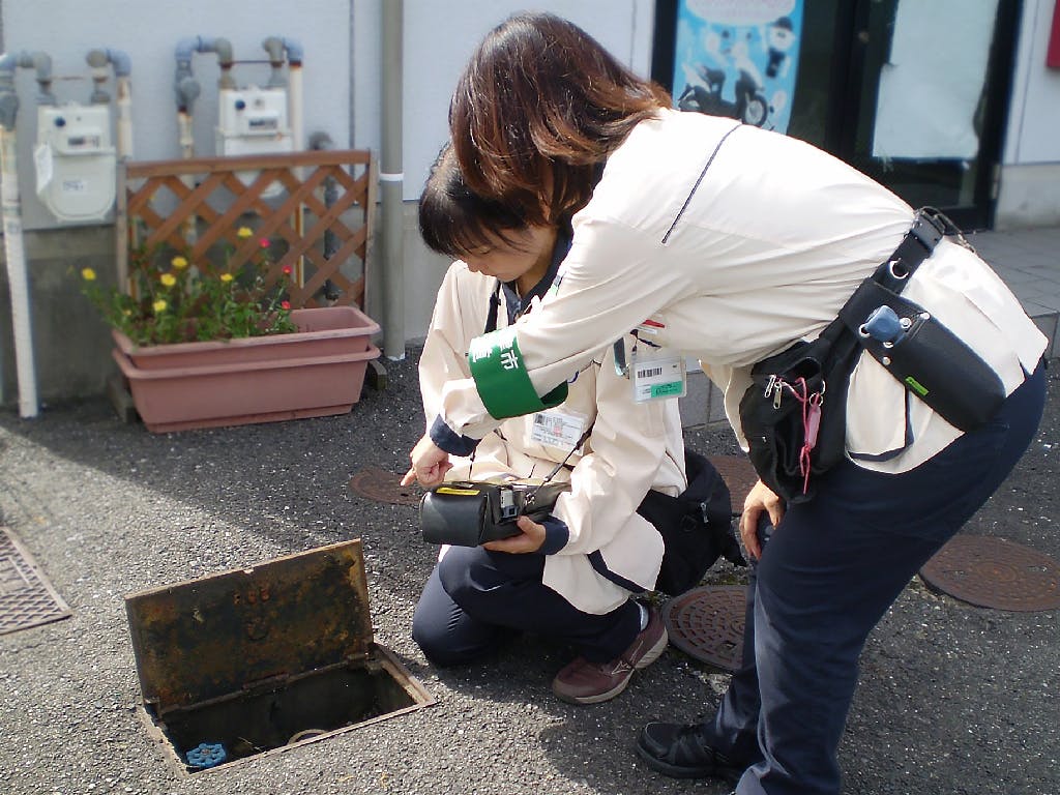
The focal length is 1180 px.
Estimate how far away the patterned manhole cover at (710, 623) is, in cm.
324.4
